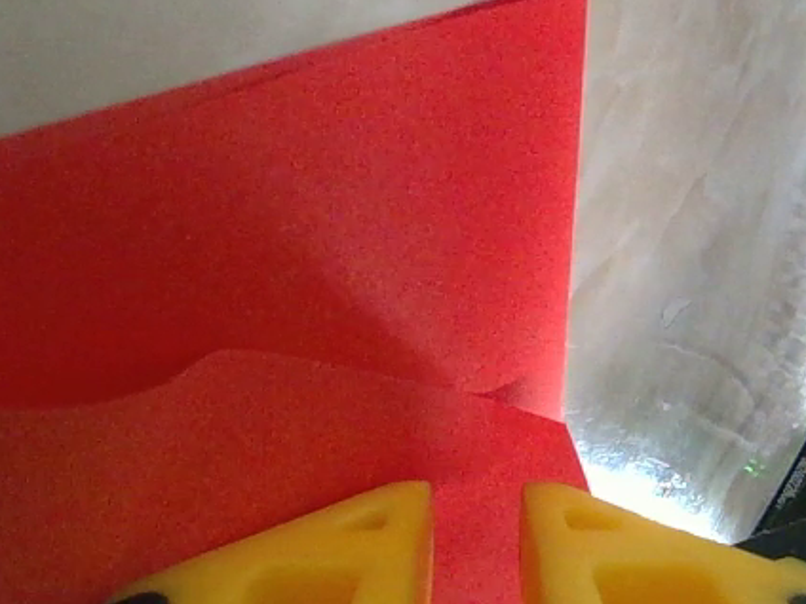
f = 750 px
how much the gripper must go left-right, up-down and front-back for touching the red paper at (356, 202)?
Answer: 1.2 centimetres to the left, then 4.4 centimetres up, then 0.2 centimetres back
